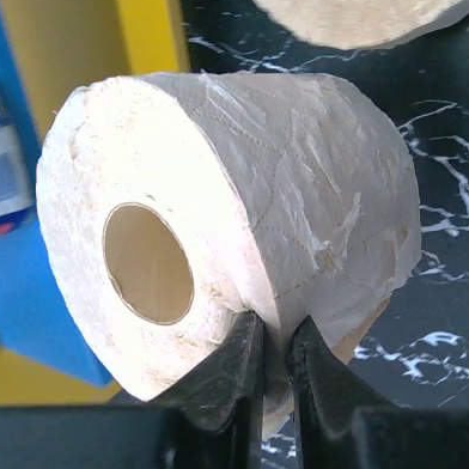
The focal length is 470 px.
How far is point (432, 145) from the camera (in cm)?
28.1
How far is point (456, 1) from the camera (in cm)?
15.4
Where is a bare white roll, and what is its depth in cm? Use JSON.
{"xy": [202, 199], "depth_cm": 12.6}
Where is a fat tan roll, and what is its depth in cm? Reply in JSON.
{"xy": [346, 11], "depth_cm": 17.1}
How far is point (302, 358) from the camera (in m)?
0.10
